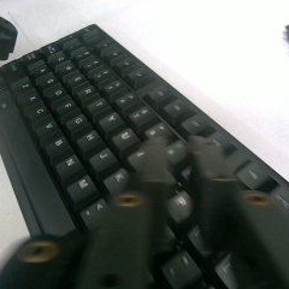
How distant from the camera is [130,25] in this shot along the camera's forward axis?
0.952 ft

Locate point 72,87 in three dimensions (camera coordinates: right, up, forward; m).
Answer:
(-0.055, 0.044, 0.205)

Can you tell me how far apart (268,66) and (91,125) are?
6.34 inches

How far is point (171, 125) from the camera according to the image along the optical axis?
0.172m

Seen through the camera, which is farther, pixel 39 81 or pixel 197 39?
pixel 197 39

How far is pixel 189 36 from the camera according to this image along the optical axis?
10.44 inches

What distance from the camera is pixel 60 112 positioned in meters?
0.190

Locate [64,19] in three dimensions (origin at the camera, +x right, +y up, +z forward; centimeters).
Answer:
(-9.6, 15.0, 31.6)

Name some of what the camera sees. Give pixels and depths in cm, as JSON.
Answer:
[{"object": "keyboard", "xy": [74, 120], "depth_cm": 18.3}]

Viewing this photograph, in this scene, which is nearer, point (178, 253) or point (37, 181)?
point (178, 253)

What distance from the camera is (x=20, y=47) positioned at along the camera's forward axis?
28.9 centimetres

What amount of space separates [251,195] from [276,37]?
0.773 ft

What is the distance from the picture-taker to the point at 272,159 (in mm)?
169

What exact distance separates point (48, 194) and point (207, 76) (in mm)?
159

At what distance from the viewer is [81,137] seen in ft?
0.564

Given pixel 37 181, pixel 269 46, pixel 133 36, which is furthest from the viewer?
pixel 133 36

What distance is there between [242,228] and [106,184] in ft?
0.311

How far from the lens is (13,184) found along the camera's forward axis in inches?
6.47
